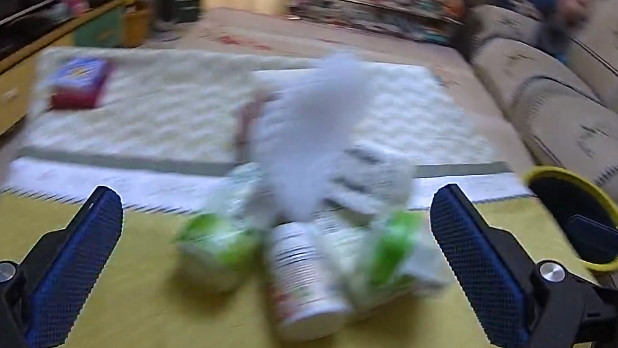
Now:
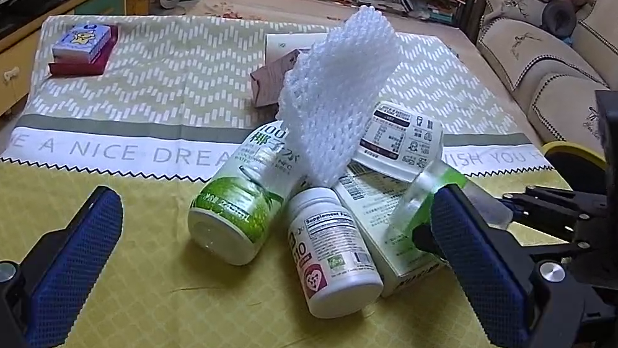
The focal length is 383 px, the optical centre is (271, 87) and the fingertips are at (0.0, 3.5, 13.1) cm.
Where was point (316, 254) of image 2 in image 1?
[289, 284]
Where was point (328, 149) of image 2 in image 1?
[303, 187]
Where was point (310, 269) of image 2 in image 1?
[284, 297]
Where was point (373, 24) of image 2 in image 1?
[346, 67]
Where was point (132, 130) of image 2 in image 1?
[124, 163]
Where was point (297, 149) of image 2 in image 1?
[273, 187]
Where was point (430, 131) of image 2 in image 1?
[401, 167]
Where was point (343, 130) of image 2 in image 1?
[316, 168]
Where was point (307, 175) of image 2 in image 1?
[283, 211]
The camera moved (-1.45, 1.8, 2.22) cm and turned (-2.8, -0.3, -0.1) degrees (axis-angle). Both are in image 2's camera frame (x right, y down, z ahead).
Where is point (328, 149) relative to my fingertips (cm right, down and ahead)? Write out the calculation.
Match in image 1: (303, 187)
Lens distortion: small
Without the rotation = (303, 187) rotated by (2.8, 0.3, 0.1) degrees = (304, 167)
Parallax in x = 304 − 328 = -24 px
Pixels from centre = 304 − 271 = 33 px
Depth = (focal length × move right − pixels from centre × move ahead) / parallax = (383 × (-1.45) − 33 × 2.22) / (-24) = (-555.35 − 73.26) / (-24) = -628.61 / (-24) = 26.2 cm
Right of the camera = (x − centre x) × depth / focal length = (328 − 271) × 26.2 / 383 = 3.9 cm
Down from the camera = (y − centre y) × depth / focal length = (149 − 87) × 26.2 / 383 = 4.2 cm
Offset = (right, down, depth) − fingertips = (3.9, 4.2, 26.2) − (0.0, 3.5, 13.1) = (3.9, 0.7, 13.1) cm
If I closed now, would that point be between the fingertips? no
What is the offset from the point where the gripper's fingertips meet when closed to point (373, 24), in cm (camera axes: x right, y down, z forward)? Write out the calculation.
Match in image 1: (346, 67)
Lens distortion: too large to triangulate
Depth ≈ 29.5 cm
Right of the camera ≈ 8.1 cm
Down from the camera ≈ -5.0 cm
Offset = (right, down, depth) − fingertips = (8.1, -5.0, 29.5) − (0.0, 3.5, 13.1) = (8.1, -8.5, 16.4) cm
If I closed now, would that point be between the fingertips? no
